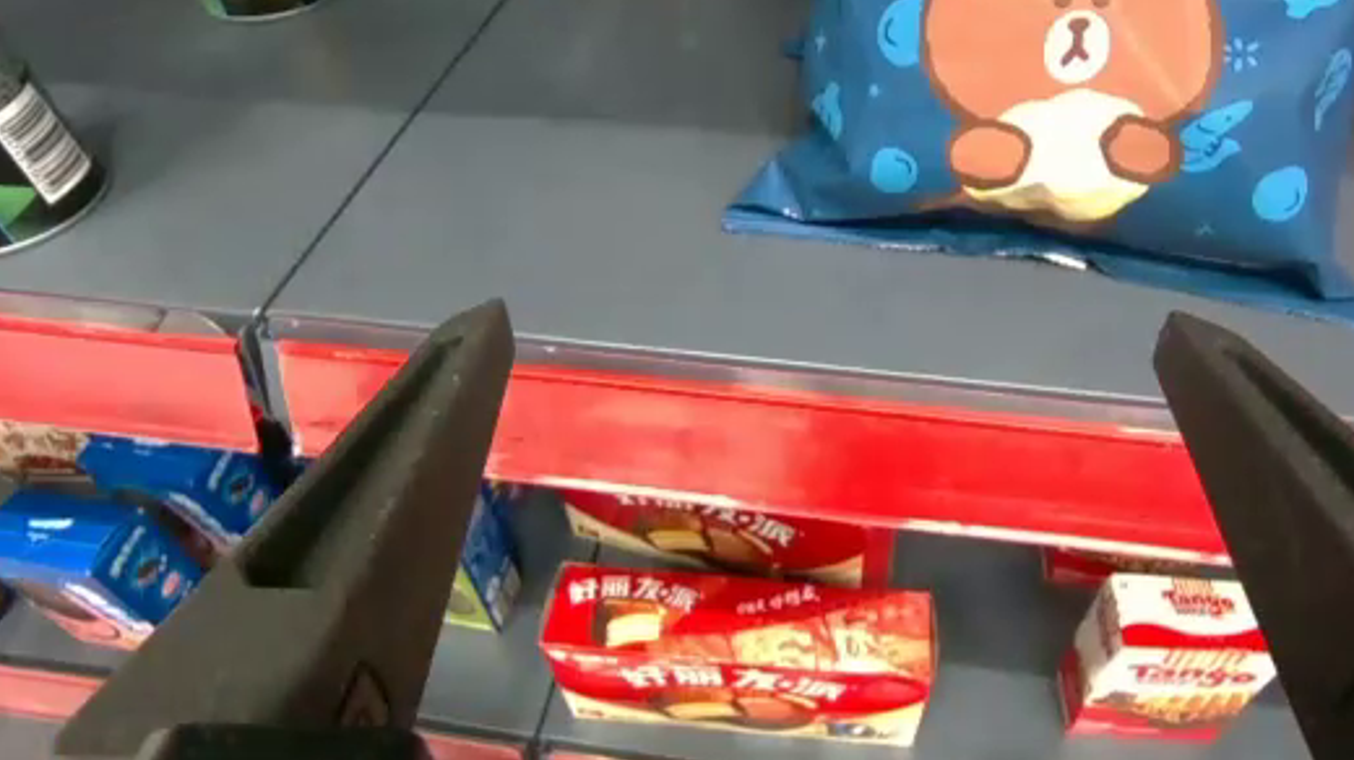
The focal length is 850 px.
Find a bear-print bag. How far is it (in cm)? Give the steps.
Location: (1081, 48)
Endpoints: (806, 64), (1352, 105)
Apparent size = √((1352 − 806)² + (105 − 64)²) = 548 px
Actual size ≈ 17.2 cm
Depth = focal length × actual size ÷ apparent size = 850 × 17.2 ÷ 548 = 26.7 cm
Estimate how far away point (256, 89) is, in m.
0.37
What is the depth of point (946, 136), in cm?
27.3
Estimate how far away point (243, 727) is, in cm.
5.9
